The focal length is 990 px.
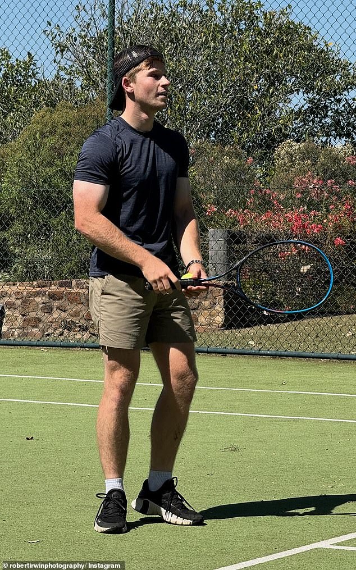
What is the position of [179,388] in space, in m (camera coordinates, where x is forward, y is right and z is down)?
(4.05, 0.01, 0.42)

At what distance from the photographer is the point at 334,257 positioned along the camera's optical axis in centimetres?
1020

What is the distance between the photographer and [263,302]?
9109 mm

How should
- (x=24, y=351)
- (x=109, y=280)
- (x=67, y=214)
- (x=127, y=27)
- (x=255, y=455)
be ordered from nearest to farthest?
(x=109, y=280) < (x=255, y=455) < (x=24, y=351) < (x=67, y=214) < (x=127, y=27)

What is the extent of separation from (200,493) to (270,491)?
33cm

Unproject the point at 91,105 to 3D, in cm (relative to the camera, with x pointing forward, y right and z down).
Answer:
(2106, -184, -381)

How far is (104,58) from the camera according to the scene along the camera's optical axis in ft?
70.4

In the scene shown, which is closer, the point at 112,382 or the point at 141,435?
the point at 112,382

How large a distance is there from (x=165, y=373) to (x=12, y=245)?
9630 millimetres

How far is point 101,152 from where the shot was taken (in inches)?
155

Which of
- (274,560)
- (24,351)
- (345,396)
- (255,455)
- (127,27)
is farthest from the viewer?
(127,27)

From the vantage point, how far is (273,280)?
30.1 ft

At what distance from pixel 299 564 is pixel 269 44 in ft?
55.7

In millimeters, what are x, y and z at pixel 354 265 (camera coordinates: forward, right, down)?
(10039, 1784, -198)

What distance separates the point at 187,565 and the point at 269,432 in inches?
114

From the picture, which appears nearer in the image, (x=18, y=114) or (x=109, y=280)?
(x=109, y=280)

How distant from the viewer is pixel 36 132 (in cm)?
1955

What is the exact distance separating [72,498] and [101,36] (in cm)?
1861

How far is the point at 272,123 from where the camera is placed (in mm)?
16703

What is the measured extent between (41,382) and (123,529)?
16.1 feet

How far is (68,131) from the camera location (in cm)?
1938

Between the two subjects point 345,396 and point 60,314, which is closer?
point 345,396

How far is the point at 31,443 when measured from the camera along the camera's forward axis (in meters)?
5.79
